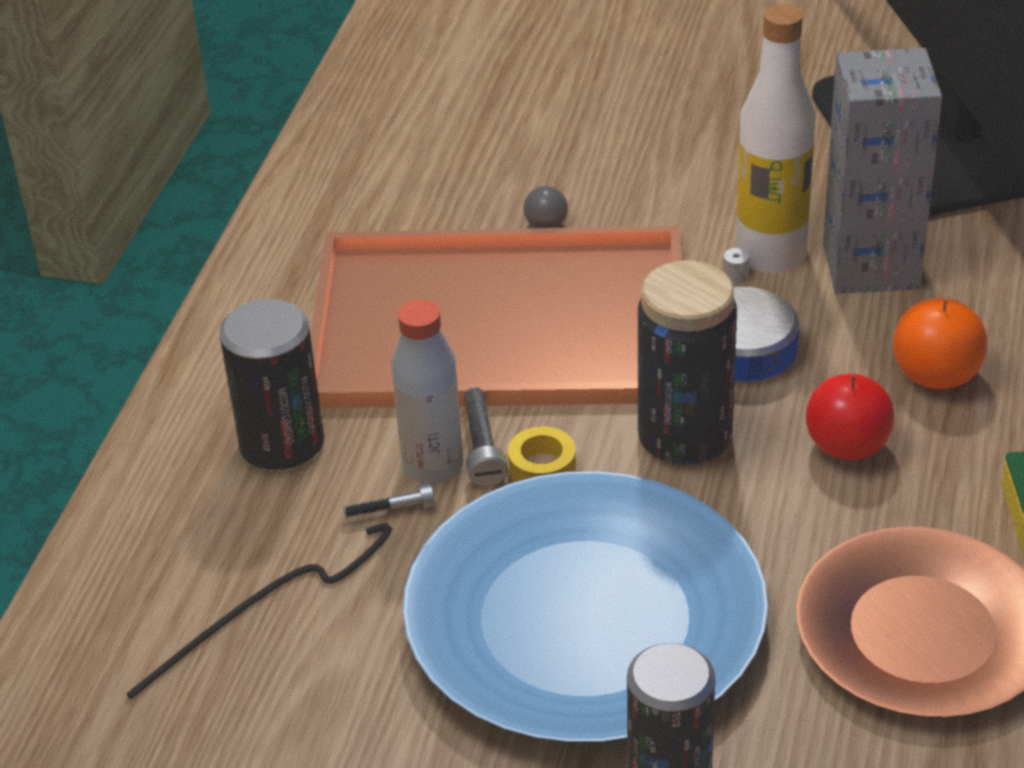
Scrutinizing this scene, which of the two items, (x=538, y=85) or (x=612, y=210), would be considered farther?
(x=538, y=85)

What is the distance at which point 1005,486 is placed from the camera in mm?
1535

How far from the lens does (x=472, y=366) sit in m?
1.670

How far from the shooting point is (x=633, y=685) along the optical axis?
124.9cm

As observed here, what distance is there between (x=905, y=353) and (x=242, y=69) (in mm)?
2356

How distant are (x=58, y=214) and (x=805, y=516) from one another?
6.422 feet

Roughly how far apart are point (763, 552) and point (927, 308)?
0.246 m

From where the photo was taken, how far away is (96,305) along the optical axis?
3267mm

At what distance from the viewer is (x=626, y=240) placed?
5.829 ft

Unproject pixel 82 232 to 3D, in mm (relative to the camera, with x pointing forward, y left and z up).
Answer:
(3239, 665, 235)

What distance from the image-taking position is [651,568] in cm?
149.5

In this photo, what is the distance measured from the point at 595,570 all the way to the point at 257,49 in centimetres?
248.2

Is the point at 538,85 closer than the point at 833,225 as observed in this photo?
No

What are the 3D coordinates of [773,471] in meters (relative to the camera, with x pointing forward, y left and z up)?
(1.570, -0.196, -0.066)

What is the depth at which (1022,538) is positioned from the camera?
149.3cm

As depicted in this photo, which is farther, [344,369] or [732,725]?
[344,369]

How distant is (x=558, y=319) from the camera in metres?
1.709
